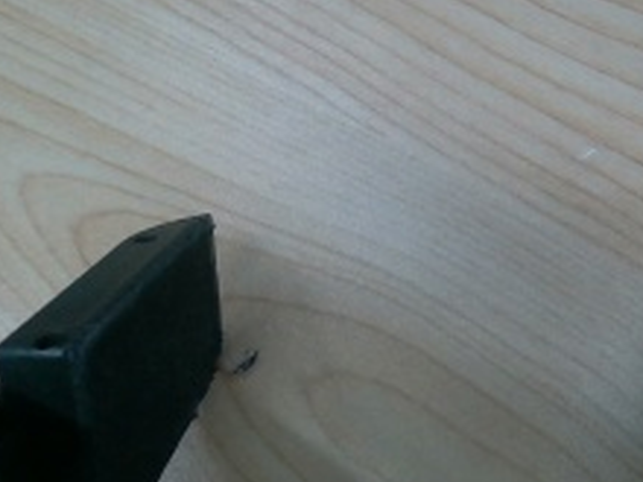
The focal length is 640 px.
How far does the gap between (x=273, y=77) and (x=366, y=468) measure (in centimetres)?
7.7

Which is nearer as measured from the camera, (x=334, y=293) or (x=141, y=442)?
(x=141, y=442)

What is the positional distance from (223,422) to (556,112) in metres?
0.081

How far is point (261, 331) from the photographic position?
0.106 meters

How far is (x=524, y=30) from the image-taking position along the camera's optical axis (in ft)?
0.417

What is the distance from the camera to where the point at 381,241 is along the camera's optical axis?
11.1 cm

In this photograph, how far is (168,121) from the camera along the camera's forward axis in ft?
0.419

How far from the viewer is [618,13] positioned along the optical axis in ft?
0.414

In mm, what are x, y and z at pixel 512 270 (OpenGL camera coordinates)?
(33, -5, -105)

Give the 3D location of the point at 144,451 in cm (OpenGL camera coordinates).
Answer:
(-1.9, -2.3, -7.4)

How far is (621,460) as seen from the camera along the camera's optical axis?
0.089m

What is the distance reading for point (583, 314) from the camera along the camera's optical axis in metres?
0.100

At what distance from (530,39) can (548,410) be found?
0.075 m

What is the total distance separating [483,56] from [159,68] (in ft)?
0.217

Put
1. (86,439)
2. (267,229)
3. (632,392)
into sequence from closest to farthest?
(86,439)
(632,392)
(267,229)

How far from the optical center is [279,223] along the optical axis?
0.115 meters

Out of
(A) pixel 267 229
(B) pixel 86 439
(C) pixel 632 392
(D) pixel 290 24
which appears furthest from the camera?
(D) pixel 290 24

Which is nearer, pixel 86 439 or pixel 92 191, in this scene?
pixel 86 439

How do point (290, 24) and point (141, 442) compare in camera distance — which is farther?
point (290, 24)

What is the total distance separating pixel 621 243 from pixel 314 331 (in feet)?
0.179

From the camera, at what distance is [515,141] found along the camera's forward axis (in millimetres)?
116

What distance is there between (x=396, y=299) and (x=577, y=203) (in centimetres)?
3.7

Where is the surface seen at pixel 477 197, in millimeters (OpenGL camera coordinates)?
(28, 8, -112)
